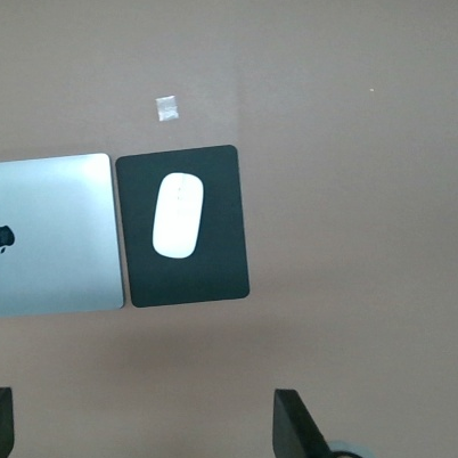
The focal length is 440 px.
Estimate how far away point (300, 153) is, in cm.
57.4
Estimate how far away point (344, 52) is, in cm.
55.5
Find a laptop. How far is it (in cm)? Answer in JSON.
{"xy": [10, 238], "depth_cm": 59.5}
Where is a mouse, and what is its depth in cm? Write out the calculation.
Position in the image: (180, 199)
Opposite edges: (172, 258), (183, 173)
Apparent size = sqrt((183 - 172)^2 + (258 - 173)^2) = 86 px
Actual size: about 11.3 cm
Depth = focal length * actual size / apparent size = 440 * 11.3 / 86 = 57.8 cm
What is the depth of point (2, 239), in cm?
59.6
